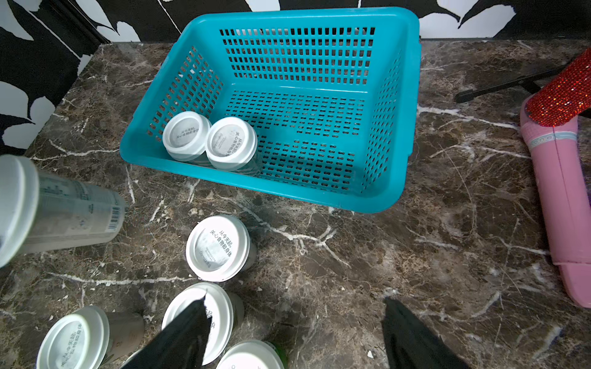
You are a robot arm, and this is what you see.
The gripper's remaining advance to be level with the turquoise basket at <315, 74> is 34.2 centimeters.
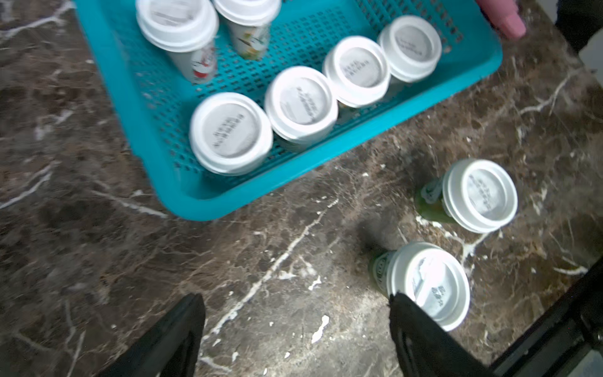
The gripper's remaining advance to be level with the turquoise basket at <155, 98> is 13.8 centimeters.
